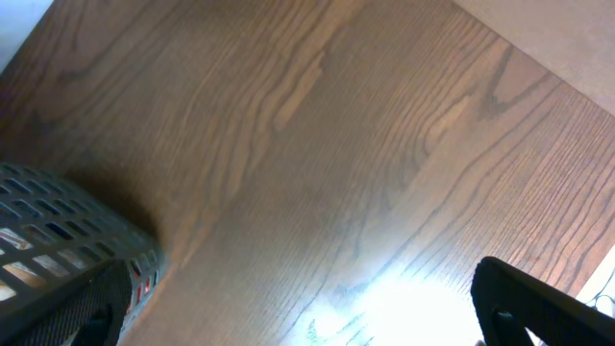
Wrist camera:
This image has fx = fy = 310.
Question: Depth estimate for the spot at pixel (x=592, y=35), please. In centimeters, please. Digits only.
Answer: 41.5

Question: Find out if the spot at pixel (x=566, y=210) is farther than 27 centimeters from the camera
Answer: yes

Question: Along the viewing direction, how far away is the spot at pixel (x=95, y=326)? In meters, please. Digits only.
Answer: 0.079

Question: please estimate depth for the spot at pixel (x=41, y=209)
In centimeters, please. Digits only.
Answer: 29.0

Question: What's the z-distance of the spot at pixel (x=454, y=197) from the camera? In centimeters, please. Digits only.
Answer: 41.4

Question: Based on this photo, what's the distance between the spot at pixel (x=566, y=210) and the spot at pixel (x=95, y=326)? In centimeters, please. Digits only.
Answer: 52.5

